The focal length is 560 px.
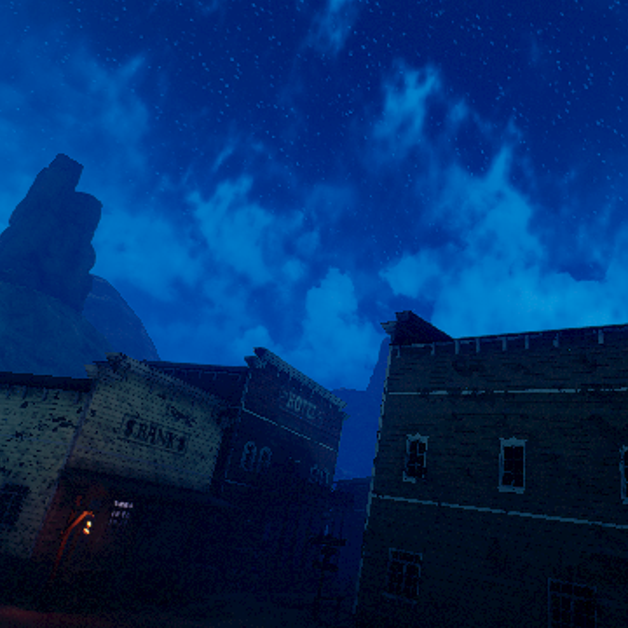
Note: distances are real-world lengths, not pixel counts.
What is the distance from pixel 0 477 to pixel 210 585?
1108 centimetres

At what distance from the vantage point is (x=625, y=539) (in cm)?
1617

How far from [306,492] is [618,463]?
22.5 meters

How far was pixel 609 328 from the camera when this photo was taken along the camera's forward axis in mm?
18268

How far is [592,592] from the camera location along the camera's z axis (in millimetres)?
16562

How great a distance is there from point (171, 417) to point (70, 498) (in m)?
6.06

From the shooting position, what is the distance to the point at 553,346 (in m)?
19.5

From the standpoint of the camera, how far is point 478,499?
19.7 m

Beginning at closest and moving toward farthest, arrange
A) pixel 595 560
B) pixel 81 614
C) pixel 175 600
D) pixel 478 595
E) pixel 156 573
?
pixel 595 560 → pixel 478 595 → pixel 81 614 → pixel 175 600 → pixel 156 573

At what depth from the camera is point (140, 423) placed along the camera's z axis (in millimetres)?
27319

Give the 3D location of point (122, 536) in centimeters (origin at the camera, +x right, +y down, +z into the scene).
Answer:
(-808, 952, 2687)

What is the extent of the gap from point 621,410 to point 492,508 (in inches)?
213

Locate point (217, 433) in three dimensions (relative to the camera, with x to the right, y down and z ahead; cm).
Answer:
(-508, 643, 3272)

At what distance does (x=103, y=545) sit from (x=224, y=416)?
866 centimetres

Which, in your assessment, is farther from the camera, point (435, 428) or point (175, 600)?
point (175, 600)

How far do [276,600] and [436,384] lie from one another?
15.1 meters

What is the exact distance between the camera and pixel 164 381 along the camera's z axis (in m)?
28.3

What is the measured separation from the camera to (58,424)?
24709 mm

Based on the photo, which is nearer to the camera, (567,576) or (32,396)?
(567,576)

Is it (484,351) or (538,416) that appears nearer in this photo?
(538,416)

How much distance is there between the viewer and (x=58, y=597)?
21.7m

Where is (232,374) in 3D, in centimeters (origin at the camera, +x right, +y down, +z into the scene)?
(-475, 356, 3609)

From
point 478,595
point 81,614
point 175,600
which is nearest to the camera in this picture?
point 478,595
